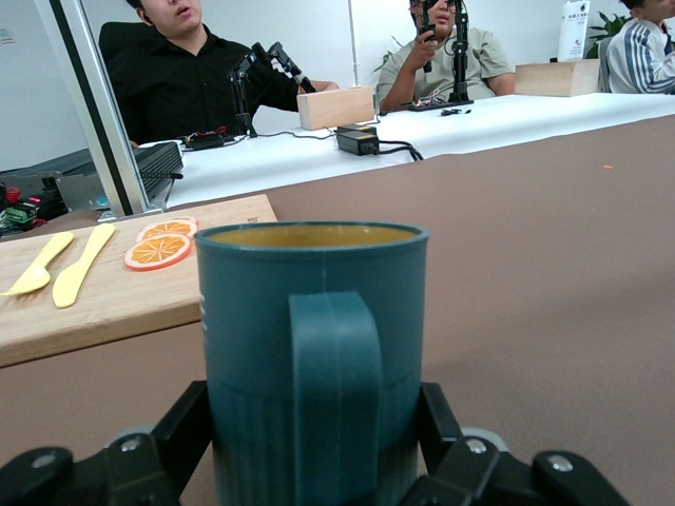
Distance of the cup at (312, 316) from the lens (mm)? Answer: around 95 millimeters
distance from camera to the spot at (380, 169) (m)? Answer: around 0.615 meters
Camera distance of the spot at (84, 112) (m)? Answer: around 0.460 meters
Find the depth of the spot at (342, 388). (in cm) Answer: around 9.0 centimeters
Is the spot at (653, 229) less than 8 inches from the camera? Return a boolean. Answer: false
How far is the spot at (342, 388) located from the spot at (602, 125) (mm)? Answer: around 873 millimeters
